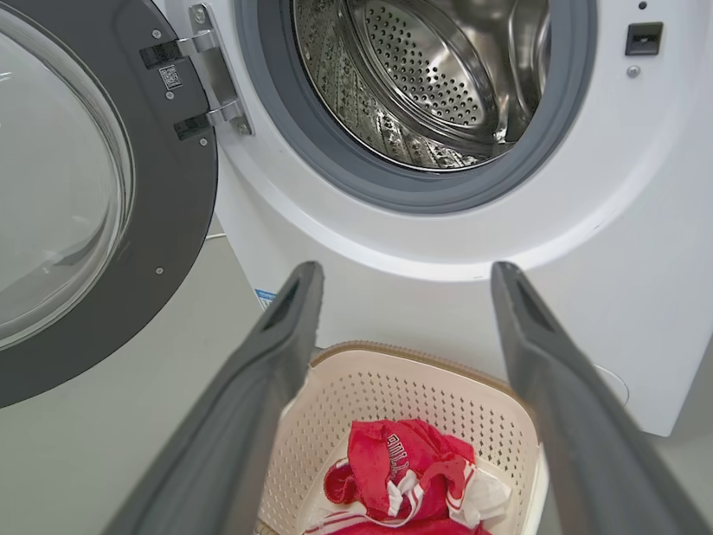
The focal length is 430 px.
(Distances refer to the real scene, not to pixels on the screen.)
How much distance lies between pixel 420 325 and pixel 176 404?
457mm

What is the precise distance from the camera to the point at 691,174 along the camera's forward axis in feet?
0.983

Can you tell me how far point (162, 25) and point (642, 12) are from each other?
420 millimetres

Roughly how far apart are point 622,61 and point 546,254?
0.611 feet

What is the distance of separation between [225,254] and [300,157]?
2.221 feet

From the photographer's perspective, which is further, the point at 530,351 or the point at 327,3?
the point at 327,3

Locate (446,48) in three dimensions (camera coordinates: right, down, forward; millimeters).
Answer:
(154, -377, 708)

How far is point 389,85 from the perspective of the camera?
2.617 ft

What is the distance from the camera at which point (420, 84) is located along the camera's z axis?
30.24 inches

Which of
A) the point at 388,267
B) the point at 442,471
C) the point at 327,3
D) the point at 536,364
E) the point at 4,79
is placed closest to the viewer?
the point at 536,364

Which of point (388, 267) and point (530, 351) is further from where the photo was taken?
point (388, 267)

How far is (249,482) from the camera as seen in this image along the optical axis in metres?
0.071

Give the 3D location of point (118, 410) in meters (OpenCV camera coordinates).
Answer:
(-0.413, 0.249, 0.788)

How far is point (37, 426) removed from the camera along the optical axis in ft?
2.645

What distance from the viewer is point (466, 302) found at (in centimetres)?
50.2

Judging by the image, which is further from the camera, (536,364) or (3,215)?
(3,215)

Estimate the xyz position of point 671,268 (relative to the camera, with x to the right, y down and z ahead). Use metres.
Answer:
(0.282, 0.002, 0.355)

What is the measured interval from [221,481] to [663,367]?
0.509 metres

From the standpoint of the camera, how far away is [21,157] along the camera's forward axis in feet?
1.272

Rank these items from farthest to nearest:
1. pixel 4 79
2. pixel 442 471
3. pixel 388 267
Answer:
pixel 388 267 > pixel 442 471 > pixel 4 79

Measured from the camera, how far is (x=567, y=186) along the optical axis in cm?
37.4

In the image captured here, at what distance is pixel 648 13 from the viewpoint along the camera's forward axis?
0.267 m

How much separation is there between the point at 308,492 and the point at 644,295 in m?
0.454
